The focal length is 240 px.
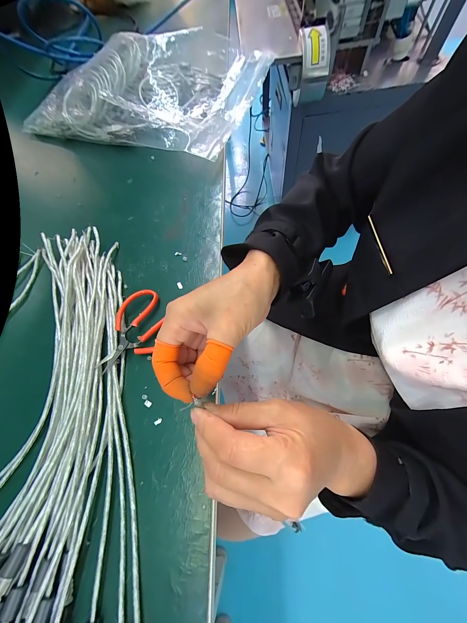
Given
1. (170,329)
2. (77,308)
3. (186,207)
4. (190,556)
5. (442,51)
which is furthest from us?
(442,51)

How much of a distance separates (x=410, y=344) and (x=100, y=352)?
1.100 feet

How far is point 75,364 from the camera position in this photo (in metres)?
0.284

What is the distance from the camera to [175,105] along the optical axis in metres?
0.472

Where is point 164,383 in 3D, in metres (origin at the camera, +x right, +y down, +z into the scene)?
(-0.052, 0.053, 0.176)

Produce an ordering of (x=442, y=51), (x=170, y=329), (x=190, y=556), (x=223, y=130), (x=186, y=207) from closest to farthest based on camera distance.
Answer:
(x=170, y=329) → (x=190, y=556) → (x=186, y=207) → (x=223, y=130) → (x=442, y=51)

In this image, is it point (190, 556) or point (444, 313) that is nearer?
point (444, 313)

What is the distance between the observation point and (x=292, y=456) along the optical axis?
14.0 centimetres

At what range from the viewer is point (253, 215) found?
54.24 inches

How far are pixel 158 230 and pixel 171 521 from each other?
0.368 metres

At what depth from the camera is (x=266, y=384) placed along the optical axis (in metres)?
0.535

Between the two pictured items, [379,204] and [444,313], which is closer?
[444,313]

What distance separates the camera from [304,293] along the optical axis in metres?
0.246

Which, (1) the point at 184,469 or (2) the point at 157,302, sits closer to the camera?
(1) the point at 184,469

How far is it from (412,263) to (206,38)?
68.7 cm

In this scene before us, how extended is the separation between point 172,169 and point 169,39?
31.0cm

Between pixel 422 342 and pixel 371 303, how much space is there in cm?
5.4

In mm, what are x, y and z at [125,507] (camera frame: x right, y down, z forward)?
(-106, 192, 232)

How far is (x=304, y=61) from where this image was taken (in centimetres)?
63.0

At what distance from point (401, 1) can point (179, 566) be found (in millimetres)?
1143

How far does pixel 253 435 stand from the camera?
0.149m

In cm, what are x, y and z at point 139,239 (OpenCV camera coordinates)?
(-14.8, -11.4, 37.5)

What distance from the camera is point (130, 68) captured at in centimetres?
50.2
